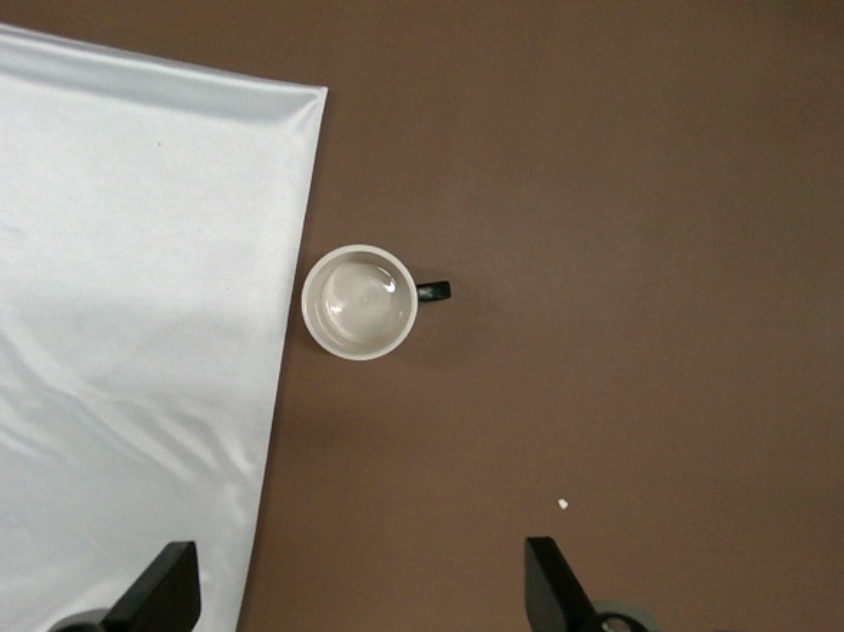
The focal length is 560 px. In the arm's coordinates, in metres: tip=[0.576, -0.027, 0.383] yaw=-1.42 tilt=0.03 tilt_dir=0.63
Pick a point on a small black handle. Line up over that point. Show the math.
Small black handle: pixel (439, 289)
Where the gripper would land: (390, 371)
Offset right in the image ≈ 0.044 m
Offset up in the image ≈ 0.079 m
Image right, in the arm's axes = (cos(yaw), sin(yaw)) = (cos(-1.42), sin(-1.42)) = (0.150, -0.989)
Image up, in the arm's axes = (-sin(yaw), cos(yaw)) = (0.989, 0.150)
Move = offset right × image right + offset up × image up = 0.044 × (0.150, -0.989) + 0.079 × (0.989, 0.150) = (0.085, -0.032) m
Goal = tip + move = (0.576, -0.027) + (0.085, -0.032) = (0.661, -0.059) m
Distance to move = √(0.085² + (-0.032)²) = 0.091 m
Lined up before the move (within 0.02 m)? 0.091 ≥ 0.02, so no
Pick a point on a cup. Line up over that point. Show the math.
Cup: pixel (362, 296)
Where the gripper would land: (390, 371)
Offset right in the image ≈ -0.026 m
Offset up in the image ≈ 0.074 m
Image right, in the arm's axes = (cos(yaw), sin(yaw)) = (cos(-1.42), sin(-1.42)) = (0.150, -0.989)
Image up, in the arm's axes = (-sin(yaw), cos(yaw)) = (0.989, 0.150)
Move = offset right × image right + offset up × image up = -0.026 × (0.150, -0.989) + 0.074 × (0.989, 0.150) = (0.069, 0.037) m
Goal = tip + move = (0.576, -0.027) + (0.069, 0.037) = (0.645, 0.010) m
Distance to move = √(0.069² + 0.037²) = 0.078 m
Lined up before the move (within 0.02 m)? 0.078 ≥ 0.02, so no
